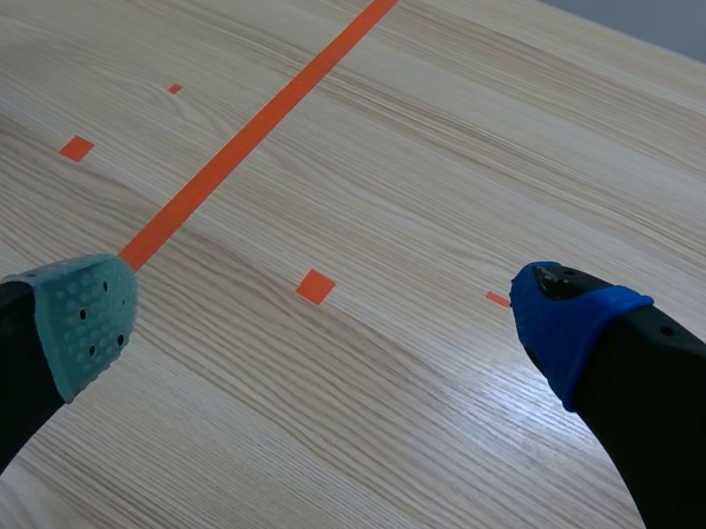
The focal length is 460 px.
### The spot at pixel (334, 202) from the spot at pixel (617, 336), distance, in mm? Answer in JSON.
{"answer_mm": 268}

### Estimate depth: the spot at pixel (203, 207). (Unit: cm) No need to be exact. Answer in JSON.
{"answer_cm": 33}

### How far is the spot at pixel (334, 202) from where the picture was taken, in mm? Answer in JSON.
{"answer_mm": 336}

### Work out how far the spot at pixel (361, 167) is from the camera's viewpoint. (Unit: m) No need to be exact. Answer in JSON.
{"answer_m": 0.35}

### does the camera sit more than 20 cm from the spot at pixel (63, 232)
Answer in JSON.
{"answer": true}

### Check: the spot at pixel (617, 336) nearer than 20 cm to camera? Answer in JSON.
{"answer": true}

